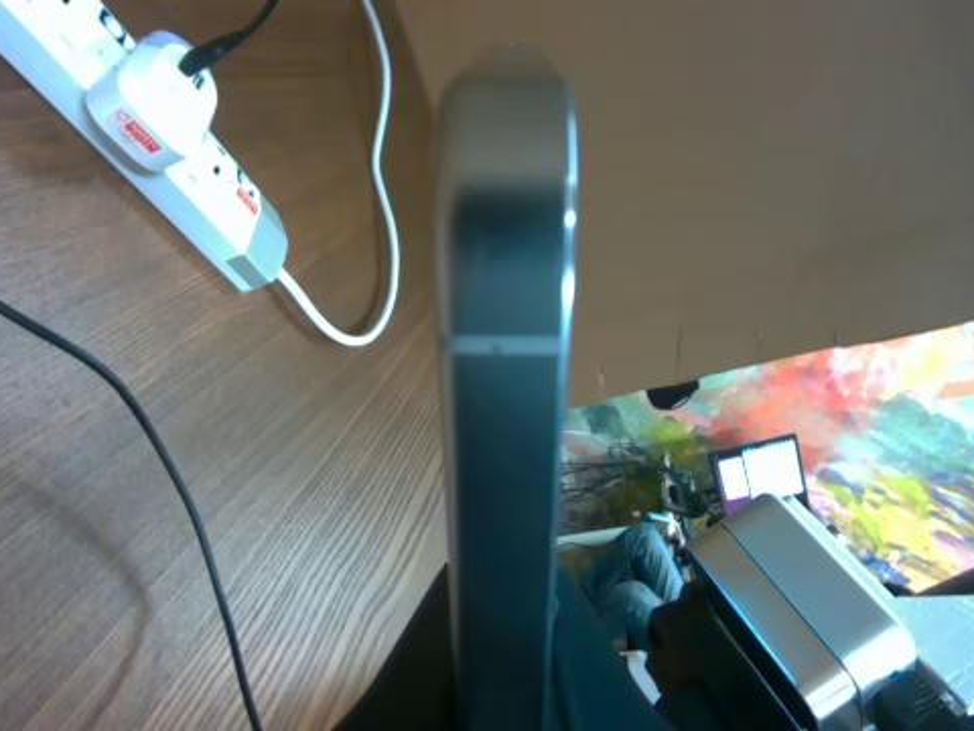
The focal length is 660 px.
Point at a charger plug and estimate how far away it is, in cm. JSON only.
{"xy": [151, 104], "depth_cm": 31.5}
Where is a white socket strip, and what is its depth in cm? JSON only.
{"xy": [59, 39], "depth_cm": 31.0}
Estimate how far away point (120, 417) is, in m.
0.33
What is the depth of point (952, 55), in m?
0.72
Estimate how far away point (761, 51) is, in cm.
74.5
